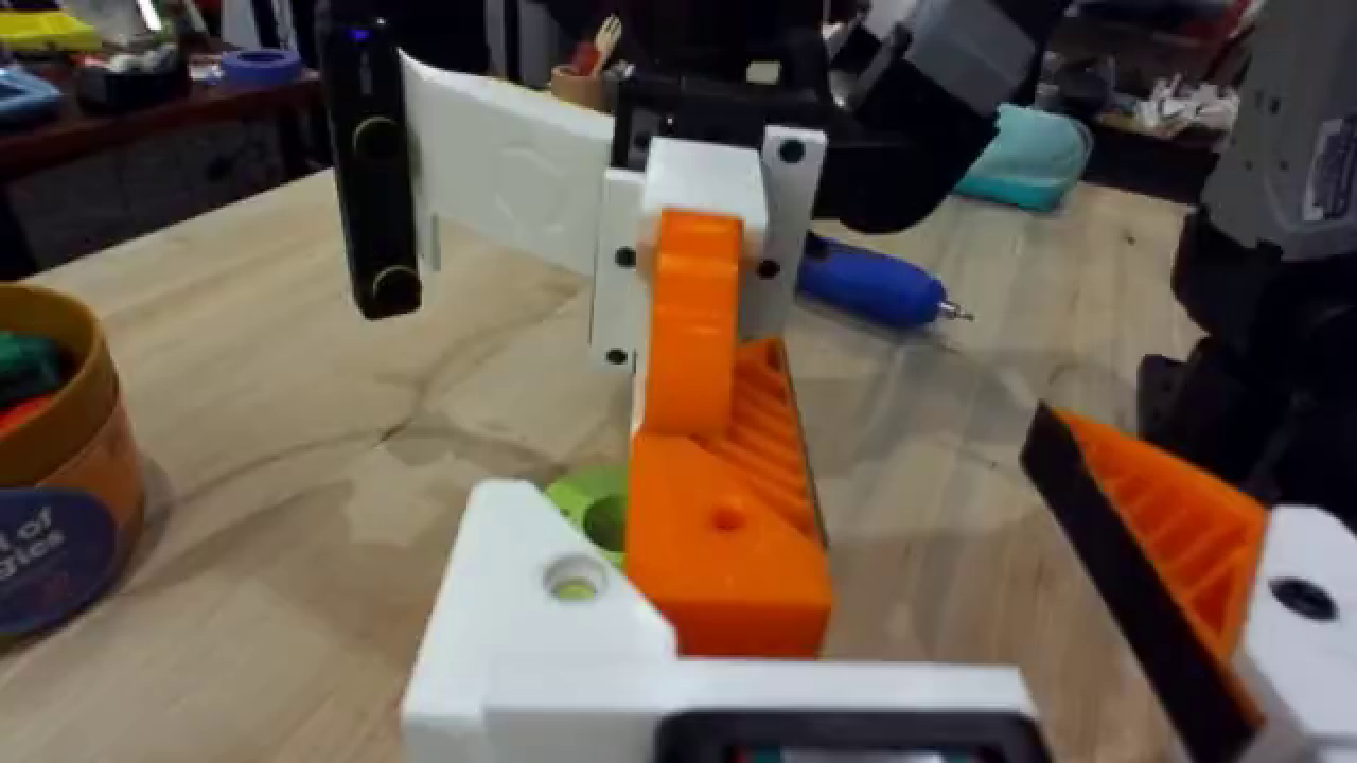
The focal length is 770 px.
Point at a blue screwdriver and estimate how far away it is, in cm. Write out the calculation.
Location: (870, 280)
Endpoints: (875, 322), (896, 258)
Apparent span = sqrt((896 - 875)^2 + (322 - 258)^2) = 67 px
Physical span: about 4.7 cm
Depth = focal length * physical span / apparent span = 770 * 4.7 / 67 = 54.0 cm
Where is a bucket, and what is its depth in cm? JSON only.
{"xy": [51, 528], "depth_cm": 27.5}
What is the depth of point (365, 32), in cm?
21.9
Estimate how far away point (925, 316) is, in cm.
52.6
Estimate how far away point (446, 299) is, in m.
0.52
